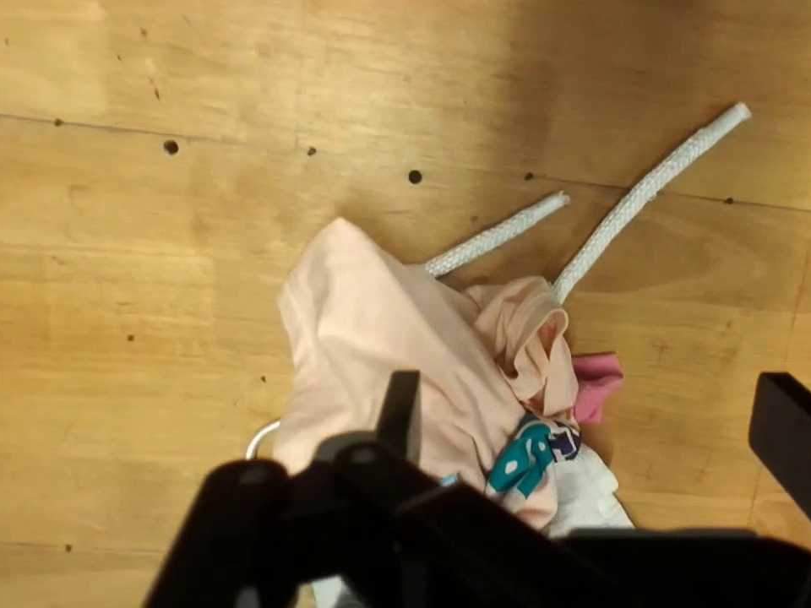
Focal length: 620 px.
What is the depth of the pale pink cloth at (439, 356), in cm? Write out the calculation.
Physical span ≈ 17.9 cm
Endpoints: (291, 343), (572, 368)
Span in pixels = sqrt((572 - 291)^2 + (368 - 343)^2) = 282 px
Distance = focal length * physical span / span in pixels = 620 * 17.9 / 282 = 39.4 cm
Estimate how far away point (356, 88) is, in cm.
40.7
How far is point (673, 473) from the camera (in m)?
0.48
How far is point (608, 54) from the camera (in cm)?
41.5
